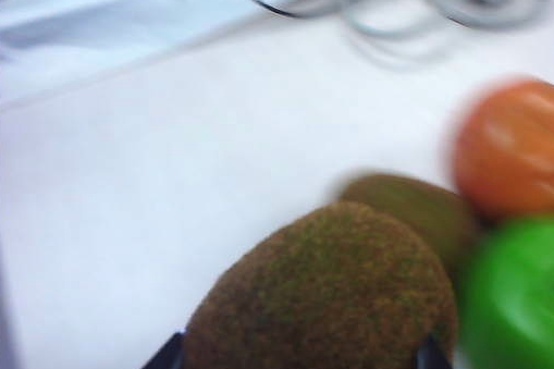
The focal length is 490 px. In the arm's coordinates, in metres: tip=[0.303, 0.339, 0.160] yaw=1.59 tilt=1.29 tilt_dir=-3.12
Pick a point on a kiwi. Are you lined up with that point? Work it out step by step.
Kiwi: pixel (317, 323)
Going straight down, the gripper lands at: (300, 341)
Gap right in the picture ≈ 0.004 m
Gap up in the picture ≈ 0.001 m
Picture right, in the arm's axes = (cos(yaw), sin(yaw)) = (cos(1.59), sin(1.59)) = (-0.019, 1.000)
Picture up, in the arm's axes = (-sin(yaw), cos(yaw)) = (-1.000, -0.019)
Move = gap right * picture right + gap up * picture up = 0.004 * (-0.019, 1.000) + 0.001 * (-1.000, -0.019) = (-0.001, 0.004) m
Target = tip + move = (0.303, 0.339) + (-0.001, 0.004) = (0.302, 0.343) m
Distance to move = sqrt((-0.001)^2 + 0.004^2) = 0.004 m
Lined up (within 0.02 m)? 0.004 < 0.02, so yes
